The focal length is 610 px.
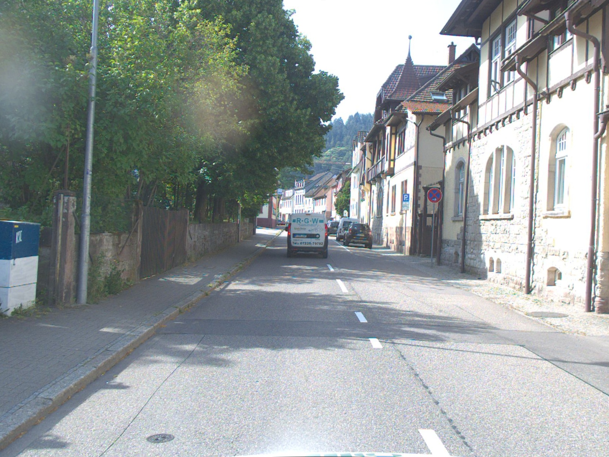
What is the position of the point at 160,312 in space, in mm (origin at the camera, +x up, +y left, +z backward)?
(-1200, 2153, -9267)

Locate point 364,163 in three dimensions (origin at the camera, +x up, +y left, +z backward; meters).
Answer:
(6.04, -5.87, -59.88)

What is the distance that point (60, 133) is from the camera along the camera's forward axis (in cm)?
997

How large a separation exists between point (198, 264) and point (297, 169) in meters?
16.1

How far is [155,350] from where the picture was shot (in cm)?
707

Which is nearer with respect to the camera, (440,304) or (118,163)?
(118,163)

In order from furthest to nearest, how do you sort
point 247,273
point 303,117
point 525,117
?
point 303,117, point 247,273, point 525,117

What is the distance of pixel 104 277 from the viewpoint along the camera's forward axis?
10.8 m

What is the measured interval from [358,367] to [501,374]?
1.50 meters

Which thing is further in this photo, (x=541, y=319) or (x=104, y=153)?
(x=541, y=319)

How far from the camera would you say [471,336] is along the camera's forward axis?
863cm

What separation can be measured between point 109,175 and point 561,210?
31.6 feet

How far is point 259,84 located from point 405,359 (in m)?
18.1

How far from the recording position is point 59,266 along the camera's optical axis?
9.22 metres

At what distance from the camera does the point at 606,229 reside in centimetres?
1184

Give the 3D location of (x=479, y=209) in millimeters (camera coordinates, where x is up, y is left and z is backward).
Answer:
(618, -5841, -20404)

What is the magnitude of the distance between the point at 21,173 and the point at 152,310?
3.77 metres

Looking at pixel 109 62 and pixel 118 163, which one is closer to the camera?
pixel 118 163

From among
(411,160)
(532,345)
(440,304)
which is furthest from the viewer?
(411,160)

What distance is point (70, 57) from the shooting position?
10641 millimetres

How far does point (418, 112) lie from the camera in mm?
32603

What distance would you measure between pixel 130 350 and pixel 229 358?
1.17 metres

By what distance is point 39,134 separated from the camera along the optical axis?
918cm
